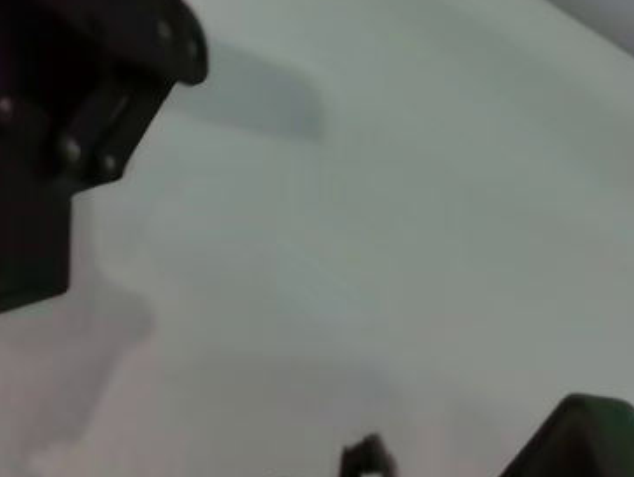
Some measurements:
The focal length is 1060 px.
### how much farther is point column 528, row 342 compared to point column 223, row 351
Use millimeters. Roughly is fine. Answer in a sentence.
I'd say 99mm.

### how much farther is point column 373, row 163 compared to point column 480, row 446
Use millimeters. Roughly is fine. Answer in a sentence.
I'd say 81mm.

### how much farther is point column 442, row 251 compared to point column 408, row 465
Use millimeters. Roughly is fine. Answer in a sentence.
I'd say 93mm.

